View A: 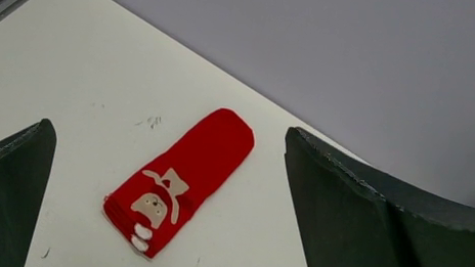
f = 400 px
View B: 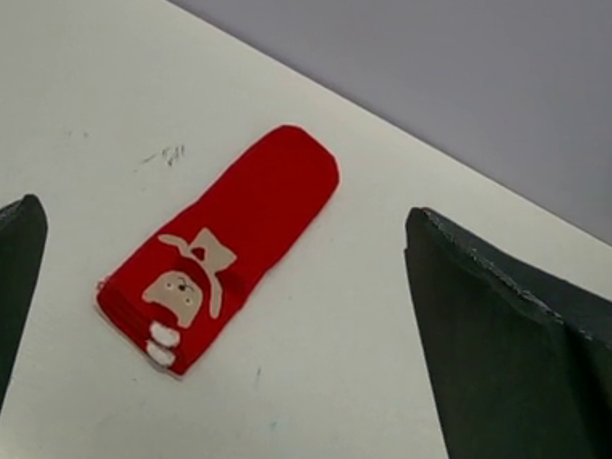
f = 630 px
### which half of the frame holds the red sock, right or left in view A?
left

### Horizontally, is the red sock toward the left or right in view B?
left

